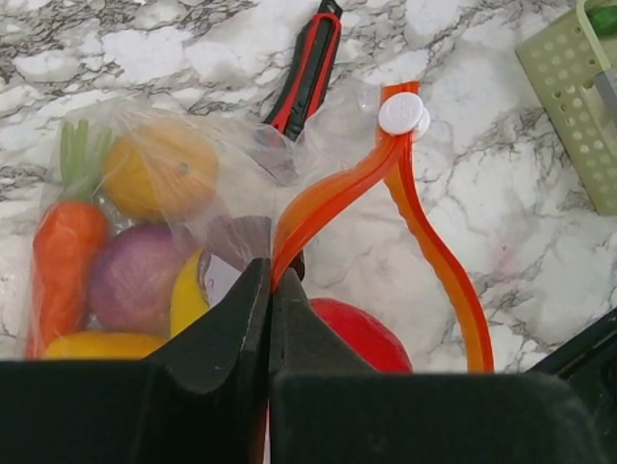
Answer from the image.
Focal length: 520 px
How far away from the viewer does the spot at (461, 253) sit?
Around 453 mm
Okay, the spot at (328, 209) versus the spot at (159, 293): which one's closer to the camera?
The spot at (328, 209)
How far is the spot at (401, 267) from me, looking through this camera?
Around 427 mm
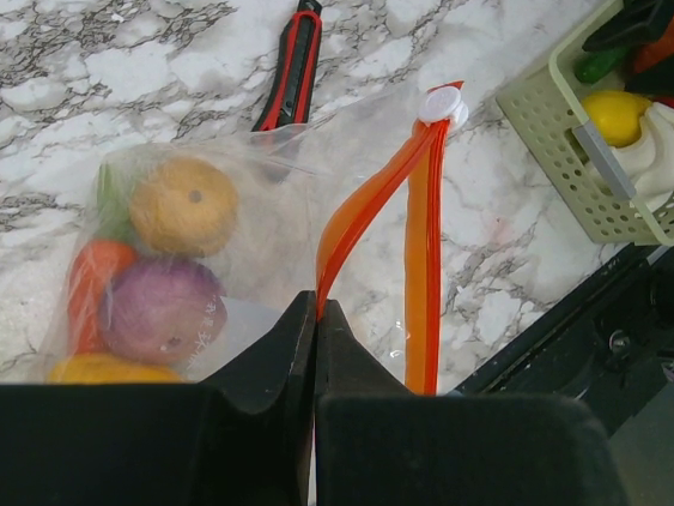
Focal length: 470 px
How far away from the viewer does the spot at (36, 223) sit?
Around 317 mm
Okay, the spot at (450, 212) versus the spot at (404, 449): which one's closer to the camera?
The spot at (404, 449)
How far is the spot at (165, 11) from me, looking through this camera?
Around 360 mm
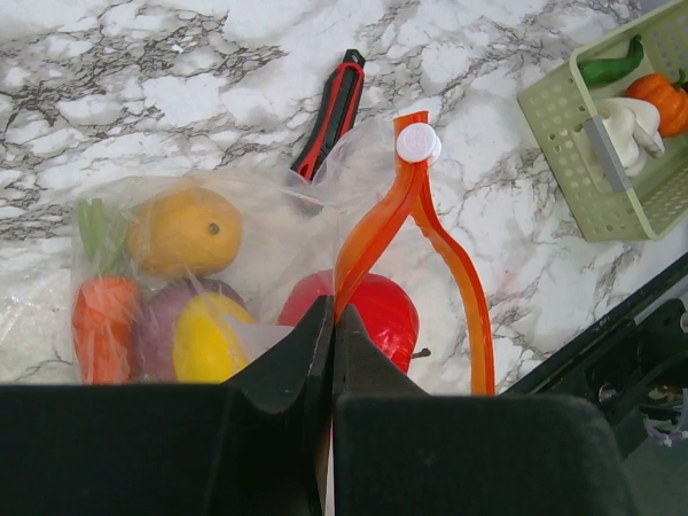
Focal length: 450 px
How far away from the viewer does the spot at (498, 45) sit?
Around 499 mm
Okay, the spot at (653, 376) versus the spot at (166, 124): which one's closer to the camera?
The spot at (166, 124)
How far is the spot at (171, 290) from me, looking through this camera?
Around 299 mm
